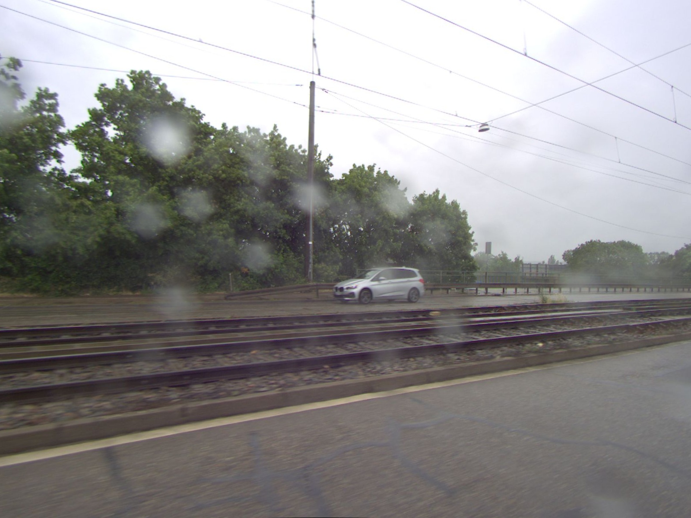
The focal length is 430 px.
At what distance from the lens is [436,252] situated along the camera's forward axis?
33034 millimetres

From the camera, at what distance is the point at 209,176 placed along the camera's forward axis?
79.8 feet

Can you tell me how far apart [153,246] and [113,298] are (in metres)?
2.91

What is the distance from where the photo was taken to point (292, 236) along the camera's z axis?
32123mm

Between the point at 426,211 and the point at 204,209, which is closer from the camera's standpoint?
the point at 204,209

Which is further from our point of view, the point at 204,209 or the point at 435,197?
the point at 435,197

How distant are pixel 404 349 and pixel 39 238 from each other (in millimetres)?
16078

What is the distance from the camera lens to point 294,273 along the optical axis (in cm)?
2598

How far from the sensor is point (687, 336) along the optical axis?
9.66m

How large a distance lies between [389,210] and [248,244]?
11.3m

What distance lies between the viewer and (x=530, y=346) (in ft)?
26.1

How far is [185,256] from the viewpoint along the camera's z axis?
2145 centimetres

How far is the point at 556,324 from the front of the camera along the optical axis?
11.3 m

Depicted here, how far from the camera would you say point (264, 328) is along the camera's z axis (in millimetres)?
9923

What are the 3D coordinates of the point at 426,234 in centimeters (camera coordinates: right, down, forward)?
(649, -194, 3487)

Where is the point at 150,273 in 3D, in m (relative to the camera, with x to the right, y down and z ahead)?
(-9.73, 0.69, 20.78)

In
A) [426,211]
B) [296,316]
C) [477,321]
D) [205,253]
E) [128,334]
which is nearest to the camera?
[128,334]

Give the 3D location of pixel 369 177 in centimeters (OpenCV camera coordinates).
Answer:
(167, -564, 3092)

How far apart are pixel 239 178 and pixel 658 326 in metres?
19.7

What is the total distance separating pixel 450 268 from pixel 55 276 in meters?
26.4

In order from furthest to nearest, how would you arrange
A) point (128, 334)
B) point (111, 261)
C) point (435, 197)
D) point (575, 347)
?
point (435, 197)
point (111, 261)
point (128, 334)
point (575, 347)

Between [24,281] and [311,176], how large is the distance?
16.3 meters

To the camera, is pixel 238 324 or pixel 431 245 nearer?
pixel 238 324
